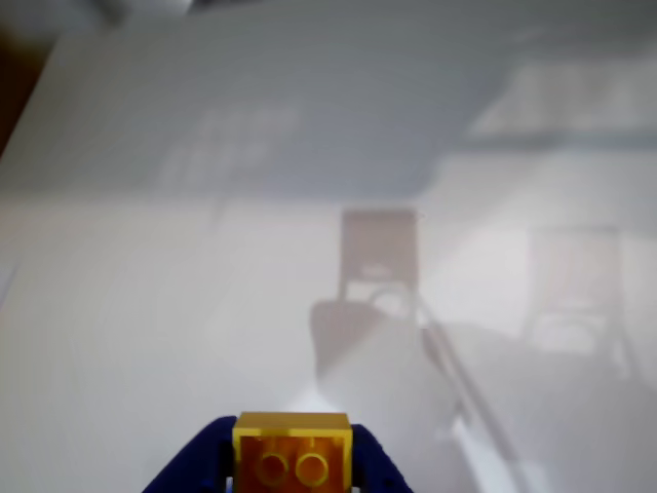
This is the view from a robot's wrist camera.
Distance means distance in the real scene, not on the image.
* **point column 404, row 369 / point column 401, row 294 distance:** 49 millimetres
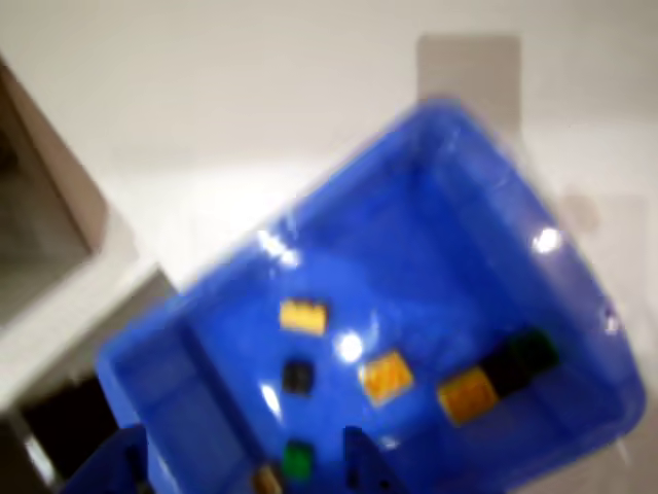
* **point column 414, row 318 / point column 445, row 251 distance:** 45 millimetres
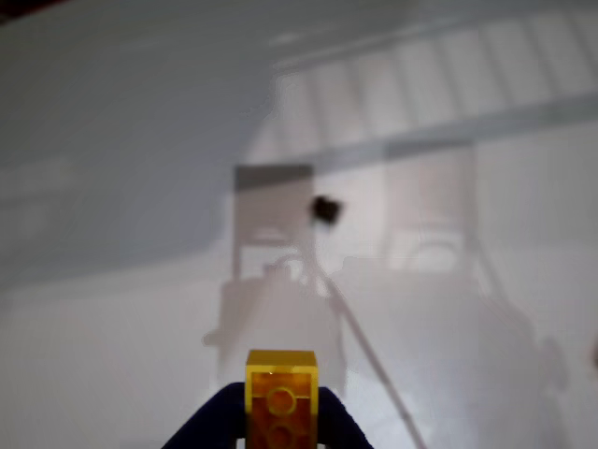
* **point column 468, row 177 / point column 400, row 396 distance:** 137 millimetres
